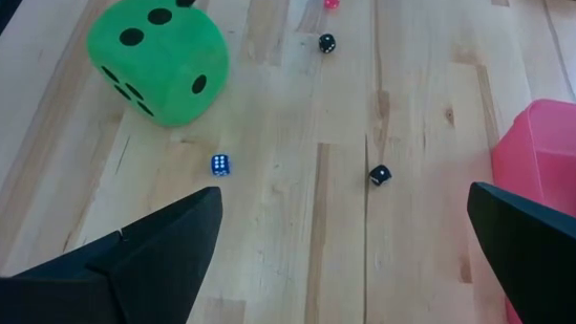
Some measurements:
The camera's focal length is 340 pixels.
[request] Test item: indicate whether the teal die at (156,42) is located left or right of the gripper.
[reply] left
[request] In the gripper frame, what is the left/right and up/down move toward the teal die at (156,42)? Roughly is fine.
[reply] left by 13 centimeters; up by 4 centimeters
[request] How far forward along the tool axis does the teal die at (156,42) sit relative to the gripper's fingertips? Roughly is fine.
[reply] 16 centimeters
